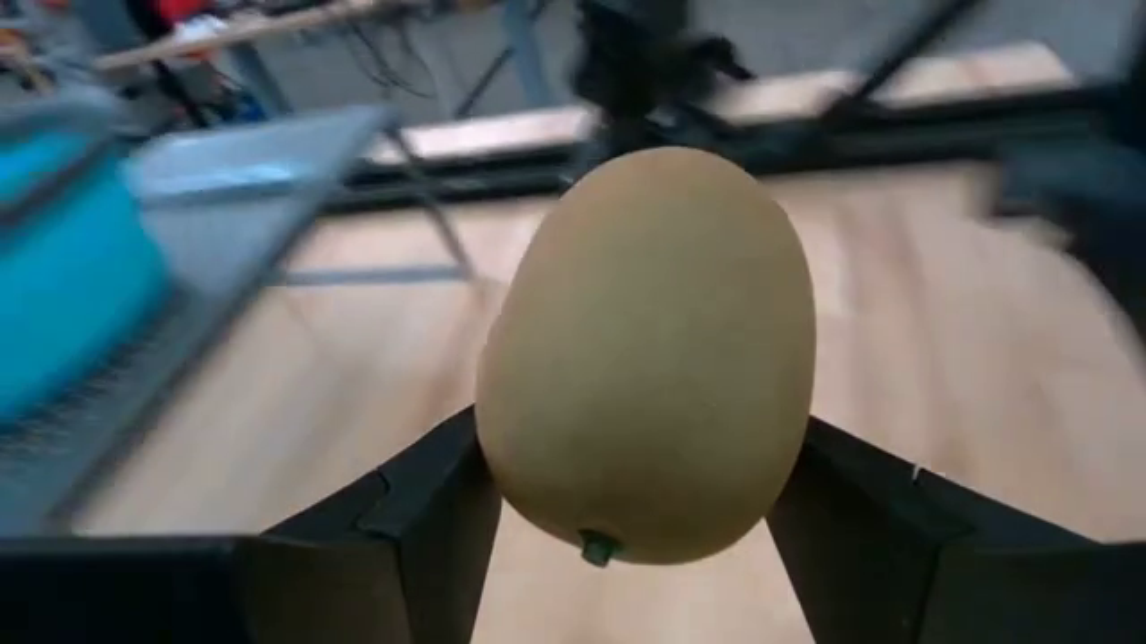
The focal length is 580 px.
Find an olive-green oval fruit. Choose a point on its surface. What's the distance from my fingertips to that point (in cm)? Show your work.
Where the fingertips would meet: pixel (631, 429), depth ≈ 11.0 cm
Olive-green oval fruit: pixel (649, 355), depth ≈ 7.4 cm
Ahead = object depth - fingertip depth = 7.4 - 11.0 = -3.6 cm
Right of the fingertips ≈ -0.1 cm
Down from the fingertips ≈ -1.6 cm
Total distance = √(ahead² + right² + down²) = √((-3.6)² + (-0.1)² + (-1.6)²) = 3.9 cm
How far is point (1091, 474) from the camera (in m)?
0.268
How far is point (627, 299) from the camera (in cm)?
7.6
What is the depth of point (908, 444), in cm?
30.0
